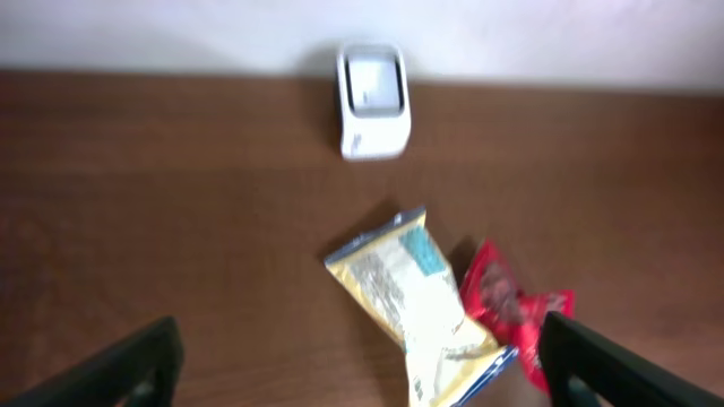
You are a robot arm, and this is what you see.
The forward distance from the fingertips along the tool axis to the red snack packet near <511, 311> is 24.5 centimeters.
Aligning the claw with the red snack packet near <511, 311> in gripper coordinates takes 16.7 centimeters to the right and 21.6 centimeters down.
